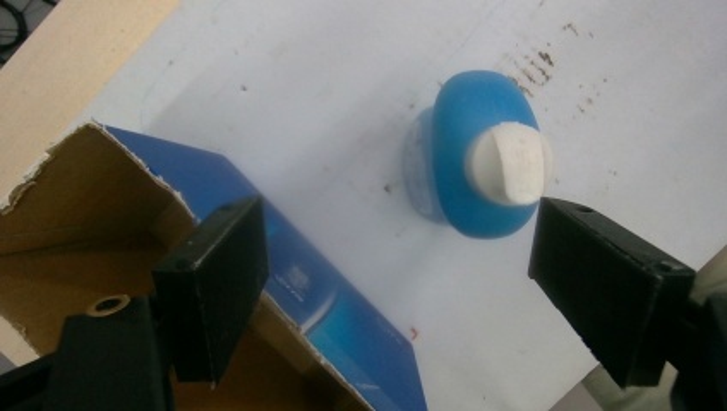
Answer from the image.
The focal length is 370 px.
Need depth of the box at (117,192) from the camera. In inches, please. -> 9.7
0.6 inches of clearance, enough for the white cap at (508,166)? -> No.
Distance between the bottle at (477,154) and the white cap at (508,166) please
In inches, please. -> 0.6
